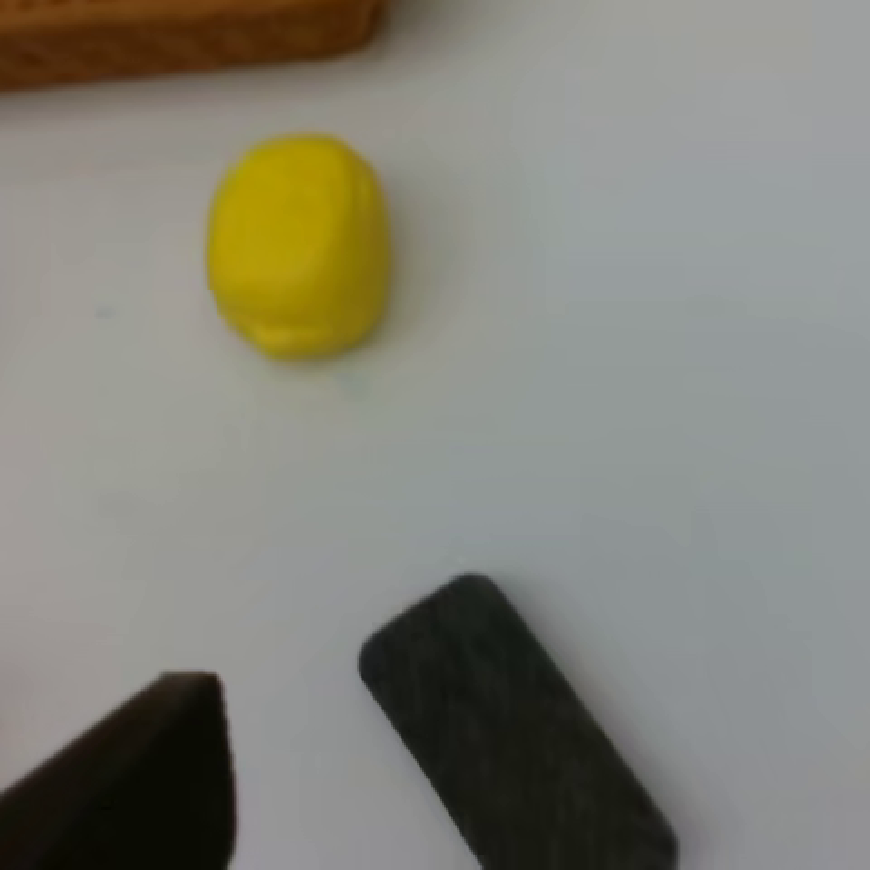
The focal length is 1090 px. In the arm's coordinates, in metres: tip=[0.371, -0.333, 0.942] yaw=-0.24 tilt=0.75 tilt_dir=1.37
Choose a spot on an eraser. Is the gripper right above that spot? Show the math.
Eraser: at (517, 731)
Where the gripper would land: (617, 801)
Gap right in the picture: about -0.028 m
Gap up in the picture: about 0.019 m
Picture right, in the arm's axes = (cos(yaw), sin(yaw)) = (cos(-0.24), sin(-0.24)) = (0.971, -0.238)
Picture up, in the arm's axes = (-sin(yaw), cos(yaw)) = (0.238, 0.971)
Move = gap right * picture right + gap up * picture up = -0.028 * (0.971, -0.238) + 0.019 * (0.238, 0.971) = (-0.023, 0.025) m
Goal = tip + move = (0.371, -0.333) + (-0.023, 0.025) = (0.348, -0.308) m
Distance to move = sqrt((-0.023)^2 + 0.025^2) = 0.034 m
Lined up (within 0.02 m)? 0.034 >= 0.02, so no
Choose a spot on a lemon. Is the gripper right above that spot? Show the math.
Lemon: at (299, 241)
Where the gripper would land: (617, 801)
Gap right in the picture: about -0.098 m
Gap up in the picture: about 0.169 m
Picture right, in the arm's axes = (cos(yaw), sin(yaw)) = (cos(-0.24), sin(-0.24)) = (0.971, -0.238)
Picture up, in the arm's axes = (-sin(yaw), cos(yaw)) = (0.238, 0.971)
Move = gap right * picture right + gap up * picture up = -0.098 * (0.971, -0.238) + 0.169 * (0.238, 0.971) = (-0.055, 0.187) m
Goal = tip + move = (0.371, -0.333) + (-0.055, 0.187) = (0.316, -0.146) m
Distance to move = sqrt((-0.055)^2 + 0.187^2) = 0.195 m
Lined up (within 0.02 m)? 0.195 >= 0.02, so no
